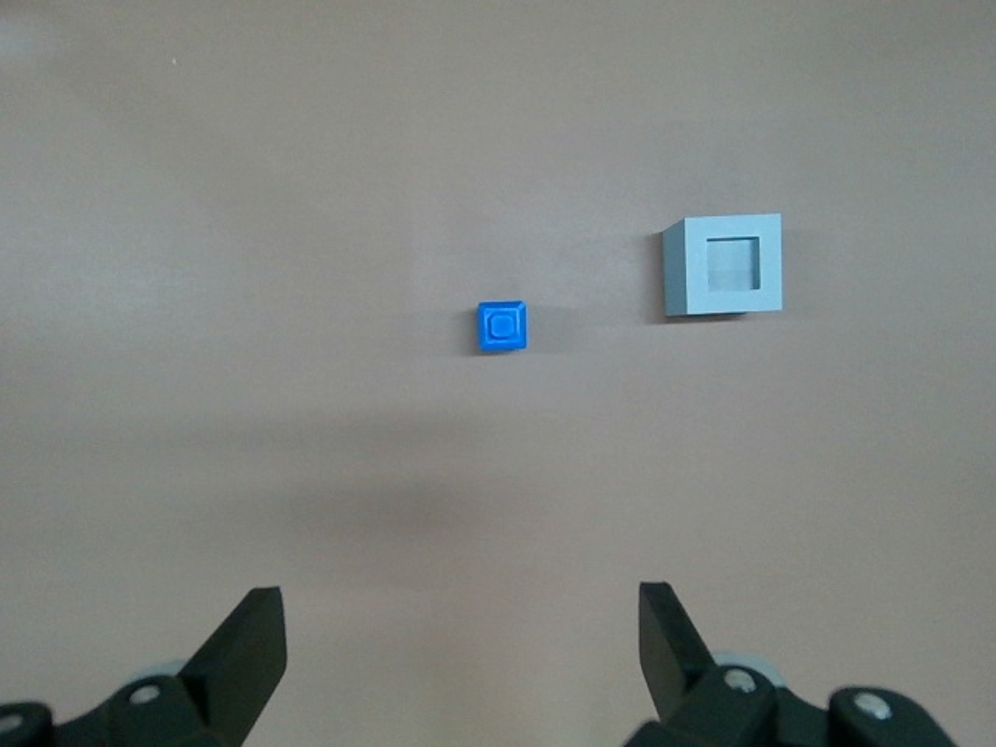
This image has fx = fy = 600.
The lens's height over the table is 645 millimetres.
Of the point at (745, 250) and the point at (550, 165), the point at (550, 165) is lower.
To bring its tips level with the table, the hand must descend 494 millimetres.
